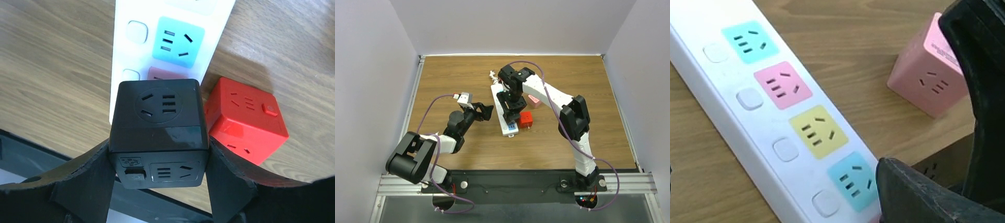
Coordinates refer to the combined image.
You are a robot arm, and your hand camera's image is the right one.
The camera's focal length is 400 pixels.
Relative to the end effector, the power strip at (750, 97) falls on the left.
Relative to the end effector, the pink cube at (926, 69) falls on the right.
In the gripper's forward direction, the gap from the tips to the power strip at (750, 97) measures 3.9 in.
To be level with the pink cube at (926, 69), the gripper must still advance 6.6 in.
